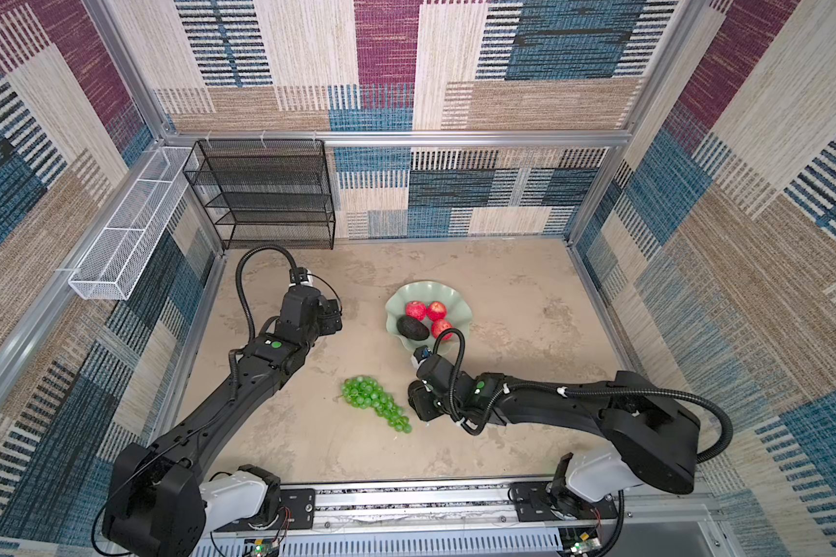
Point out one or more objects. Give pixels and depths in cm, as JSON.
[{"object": "white wire mesh basket", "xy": [109, 270], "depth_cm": 71.3}, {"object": "black wire mesh shelf", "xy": [256, 194], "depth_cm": 112.1}]
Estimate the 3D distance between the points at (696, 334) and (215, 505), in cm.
96.3
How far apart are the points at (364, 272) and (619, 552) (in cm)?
86.3
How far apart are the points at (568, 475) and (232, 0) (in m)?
1.091
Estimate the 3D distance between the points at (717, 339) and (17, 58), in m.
1.336
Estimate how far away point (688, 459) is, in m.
0.442
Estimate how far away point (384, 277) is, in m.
1.147
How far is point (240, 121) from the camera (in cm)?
94.0
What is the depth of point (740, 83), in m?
0.673
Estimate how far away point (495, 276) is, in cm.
114.3
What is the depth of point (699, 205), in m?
0.769
